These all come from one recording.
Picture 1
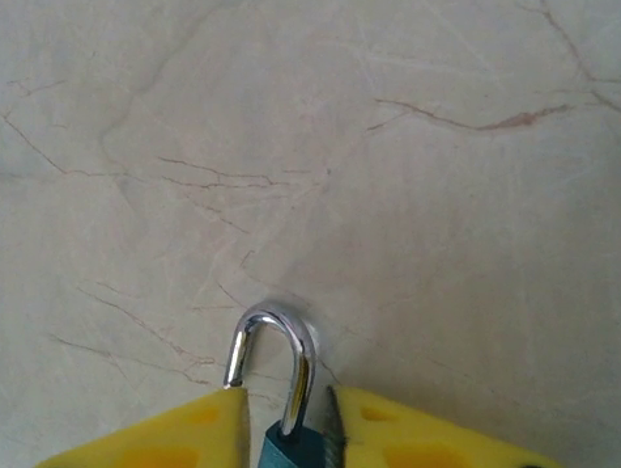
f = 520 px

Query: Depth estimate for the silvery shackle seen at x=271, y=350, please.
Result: 10.8 cm
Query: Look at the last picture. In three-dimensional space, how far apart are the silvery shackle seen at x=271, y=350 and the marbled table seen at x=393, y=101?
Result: 5.6 cm
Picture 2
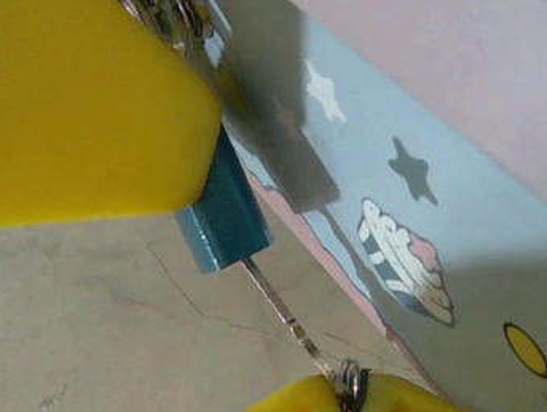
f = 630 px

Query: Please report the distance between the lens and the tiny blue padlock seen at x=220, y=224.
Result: 8.6 cm
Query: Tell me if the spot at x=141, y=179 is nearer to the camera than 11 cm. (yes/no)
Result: yes
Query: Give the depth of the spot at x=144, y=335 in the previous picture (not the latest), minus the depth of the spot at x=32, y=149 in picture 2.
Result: 6.4 cm
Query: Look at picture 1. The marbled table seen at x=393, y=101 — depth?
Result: 8.8 cm
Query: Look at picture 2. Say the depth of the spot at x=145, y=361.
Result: 17.9 cm
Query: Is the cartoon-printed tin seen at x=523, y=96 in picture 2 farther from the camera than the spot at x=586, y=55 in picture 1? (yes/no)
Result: no
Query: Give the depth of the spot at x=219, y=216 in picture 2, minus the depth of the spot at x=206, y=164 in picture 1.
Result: -2.3 cm
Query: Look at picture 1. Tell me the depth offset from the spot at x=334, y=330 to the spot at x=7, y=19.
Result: 3.7 cm
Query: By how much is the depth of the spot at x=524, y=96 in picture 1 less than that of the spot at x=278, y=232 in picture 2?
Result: 9.4 cm
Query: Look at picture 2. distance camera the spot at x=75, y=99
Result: 6.5 cm
